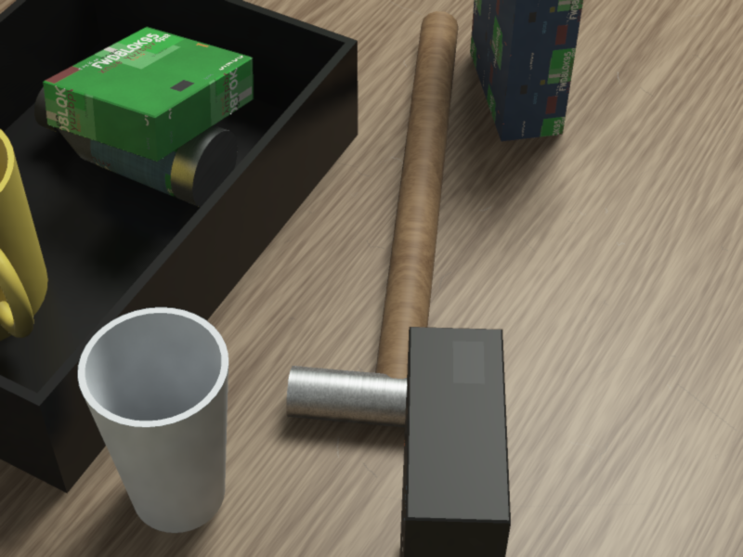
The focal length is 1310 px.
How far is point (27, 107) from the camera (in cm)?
83.7
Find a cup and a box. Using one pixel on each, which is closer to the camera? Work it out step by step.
Cup: pixel (158, 385), depth: about 62.9 cm
Box: pixel (149, 93), depth: about 71.8 cm
Compare the depths: 62.9 < 71.8
Closer: cup
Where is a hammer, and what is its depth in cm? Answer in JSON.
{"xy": [406, 257], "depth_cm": 72.6}
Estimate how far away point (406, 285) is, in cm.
71.3
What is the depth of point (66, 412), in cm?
62.4
